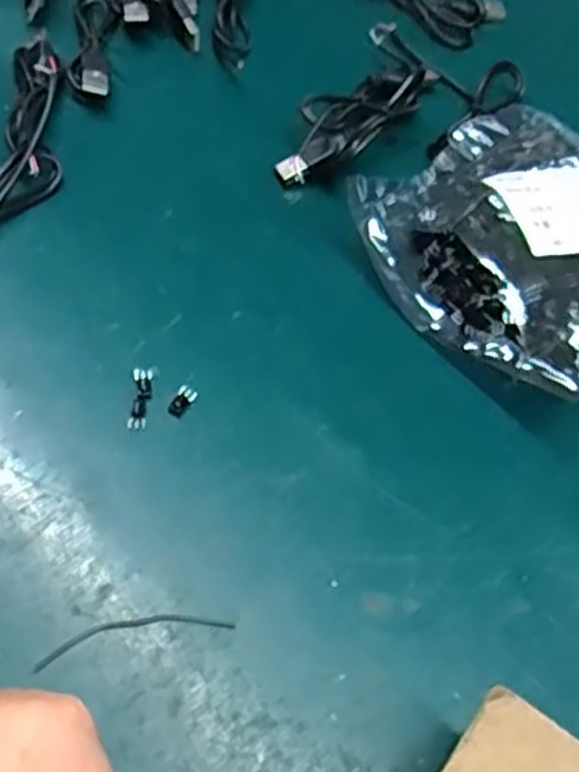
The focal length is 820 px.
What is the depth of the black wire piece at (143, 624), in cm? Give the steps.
Opposite edges: (33, 667), (233, 622)
True size ≈ 6.4 cm
Size in the image = √((233 − 33)² + (667 − 622)²) = 205 px
Distance = focal length × true size / size in the image = 820 × 6.4 / 205 = 25.6 cm
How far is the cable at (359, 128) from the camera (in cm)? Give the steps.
Opposite edges: (274, 171), (431, 71)
True size ≈ 8.9 cm
Size in the image = √((431 − 274)² + (171 − 71)²) = 186 px
Distance = focal length × true size / size in the image = 820 × 8.9 / 186 = 39.2 cm
